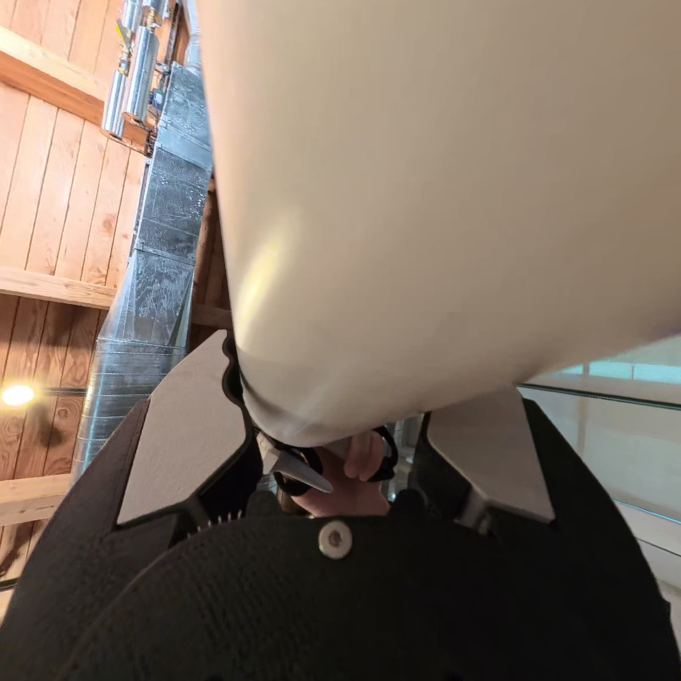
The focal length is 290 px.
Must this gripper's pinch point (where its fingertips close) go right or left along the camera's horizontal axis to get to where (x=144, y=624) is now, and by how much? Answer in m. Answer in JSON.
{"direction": "left", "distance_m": 0.027}

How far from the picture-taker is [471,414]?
0.262ft

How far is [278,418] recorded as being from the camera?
0.107 m

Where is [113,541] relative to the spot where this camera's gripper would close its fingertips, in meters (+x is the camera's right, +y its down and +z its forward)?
(-0.041, 0.044, -0.092)

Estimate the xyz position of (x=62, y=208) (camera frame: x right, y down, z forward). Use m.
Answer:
(-1.815, -0.862, 1.868)

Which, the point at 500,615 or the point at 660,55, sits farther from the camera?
the point at 500,615

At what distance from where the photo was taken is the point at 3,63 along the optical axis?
1578 millimetres

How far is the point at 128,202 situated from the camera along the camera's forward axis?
6.800 ft

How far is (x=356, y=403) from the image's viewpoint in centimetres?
7.7

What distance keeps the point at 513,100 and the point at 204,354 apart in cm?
10.6

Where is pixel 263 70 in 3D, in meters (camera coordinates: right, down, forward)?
(-0.008, -0.028, 0.030)

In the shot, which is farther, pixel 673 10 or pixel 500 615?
pixel 500 615

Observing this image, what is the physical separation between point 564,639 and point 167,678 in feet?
0.176

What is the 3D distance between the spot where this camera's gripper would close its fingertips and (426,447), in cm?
8.5

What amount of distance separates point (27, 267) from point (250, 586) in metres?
2.649

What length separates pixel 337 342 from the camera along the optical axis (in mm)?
62

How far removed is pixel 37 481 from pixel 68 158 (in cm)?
209.0

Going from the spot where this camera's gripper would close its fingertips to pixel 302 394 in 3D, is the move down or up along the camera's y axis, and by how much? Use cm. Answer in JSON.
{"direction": "down", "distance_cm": 2.2}

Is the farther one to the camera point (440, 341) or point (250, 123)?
point (440, 341)

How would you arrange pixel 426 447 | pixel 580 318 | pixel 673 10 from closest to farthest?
1. pixel 673 10
2. pixel 580 318
3. pixel 426 447

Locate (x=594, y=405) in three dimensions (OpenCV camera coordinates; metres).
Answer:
(1.960, 0.505, 2.204)

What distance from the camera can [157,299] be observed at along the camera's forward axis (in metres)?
1.669

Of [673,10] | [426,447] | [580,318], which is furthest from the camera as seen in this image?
[426,447]

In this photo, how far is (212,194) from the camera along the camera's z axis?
7.909 feet

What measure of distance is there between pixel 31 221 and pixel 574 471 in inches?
107.86

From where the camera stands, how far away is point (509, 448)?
0.071 meters

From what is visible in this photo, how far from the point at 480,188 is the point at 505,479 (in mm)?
62
